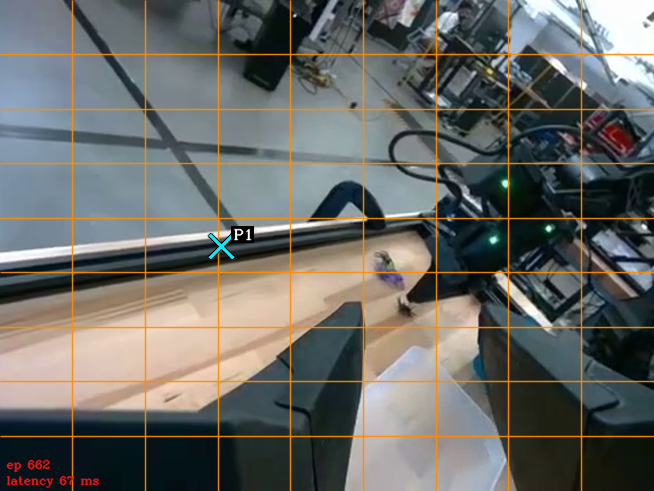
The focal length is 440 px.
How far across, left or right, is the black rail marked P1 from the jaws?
6.9 in to the left
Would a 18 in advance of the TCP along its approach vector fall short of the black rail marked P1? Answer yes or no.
No
